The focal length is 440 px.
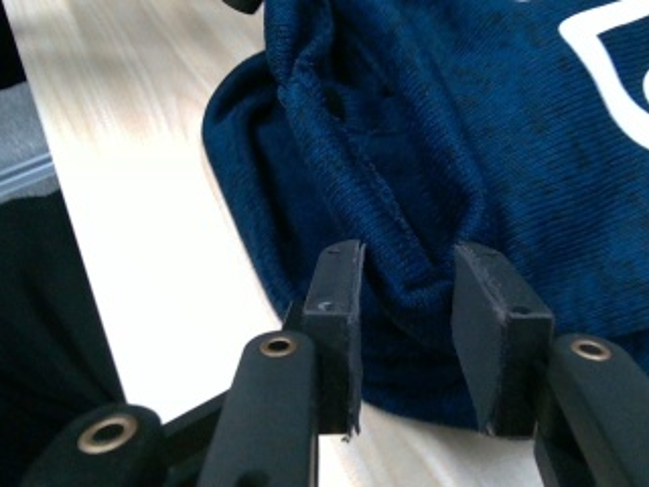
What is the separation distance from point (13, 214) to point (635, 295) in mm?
355

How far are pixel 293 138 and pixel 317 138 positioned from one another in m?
0.049

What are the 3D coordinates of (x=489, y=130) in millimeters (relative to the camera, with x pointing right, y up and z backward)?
(57, 39, -147)

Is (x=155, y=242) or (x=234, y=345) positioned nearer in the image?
(x=234, y=345)

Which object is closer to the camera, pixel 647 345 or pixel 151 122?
pixel 647 345

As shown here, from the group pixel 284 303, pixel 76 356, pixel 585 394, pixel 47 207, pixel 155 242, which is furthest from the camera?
pixel 47 207

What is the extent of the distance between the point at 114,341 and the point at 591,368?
16.0 centimetres

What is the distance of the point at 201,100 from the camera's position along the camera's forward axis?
0.773 ft

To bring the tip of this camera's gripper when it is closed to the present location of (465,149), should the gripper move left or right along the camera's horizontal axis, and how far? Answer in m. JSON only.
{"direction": "right", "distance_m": 0.027}

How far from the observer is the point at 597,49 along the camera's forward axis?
0.477 ft

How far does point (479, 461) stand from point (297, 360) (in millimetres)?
95

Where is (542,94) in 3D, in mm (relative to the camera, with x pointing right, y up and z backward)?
(75, 51, -145)

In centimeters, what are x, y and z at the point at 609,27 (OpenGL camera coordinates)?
(10.1, 7.6, -14.6)

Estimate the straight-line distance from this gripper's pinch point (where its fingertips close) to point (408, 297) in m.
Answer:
0.008

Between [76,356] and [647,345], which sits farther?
[76,356]

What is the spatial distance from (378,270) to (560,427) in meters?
0.063

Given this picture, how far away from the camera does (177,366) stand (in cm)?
16.1

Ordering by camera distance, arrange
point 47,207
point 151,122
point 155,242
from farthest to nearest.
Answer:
1. point 47,207
2. point 151,122
3. point 155,242

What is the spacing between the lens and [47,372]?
27.0cm

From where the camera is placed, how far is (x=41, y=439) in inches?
10.26

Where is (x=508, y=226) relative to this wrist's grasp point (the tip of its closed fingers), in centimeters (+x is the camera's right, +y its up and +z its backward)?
(3.5, 1.2, -1.5)

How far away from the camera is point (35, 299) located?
283 mm

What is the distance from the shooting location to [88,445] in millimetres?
57

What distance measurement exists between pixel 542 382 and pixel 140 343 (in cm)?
14.3

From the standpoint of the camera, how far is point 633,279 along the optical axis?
0.125m

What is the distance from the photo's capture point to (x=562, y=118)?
0.141 metres

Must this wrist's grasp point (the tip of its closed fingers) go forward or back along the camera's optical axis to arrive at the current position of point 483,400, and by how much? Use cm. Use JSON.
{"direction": "back", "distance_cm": 3.2}
